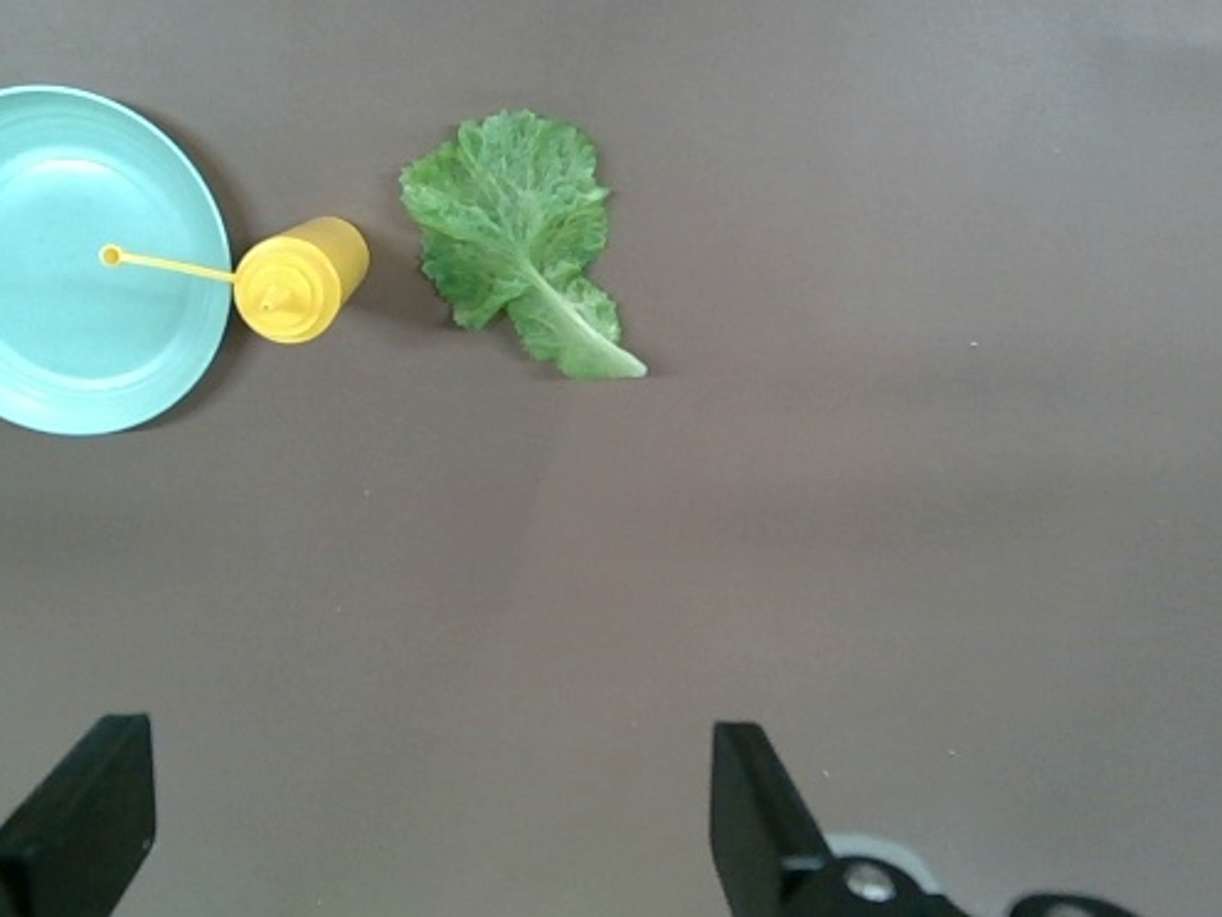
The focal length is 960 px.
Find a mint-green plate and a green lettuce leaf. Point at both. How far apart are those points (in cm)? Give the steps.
Mint-green plate: at (23, 181), depth ≈ 54.8 cm
Green lettuce leaf: at (506, 200), depth ≈ 53.7 cm
Gap across the image ≈ 28.0 cm
Depth gap = 54.8 - 53.7 = 1.1 cm
Total distance = sqrt(gap across the image^2 + depth gap^2) = sqrt(28.0^2 + 1.1^2) = 28.0 cm
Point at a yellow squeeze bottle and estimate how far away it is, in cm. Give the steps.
Location: (296, 274)
Opposite edges: (281, 234), (326, 325)
Apparent size = sqrt((326 - 281)^2 + (325 - 234)^2) = 102 px
True size ≈ 4.5 cm
Depth = focal length * true size / apparent size = 960 * 4.5 / 102 = 42.4 cm
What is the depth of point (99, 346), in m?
0.57
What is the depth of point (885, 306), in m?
0.57
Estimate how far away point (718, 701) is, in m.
0.63
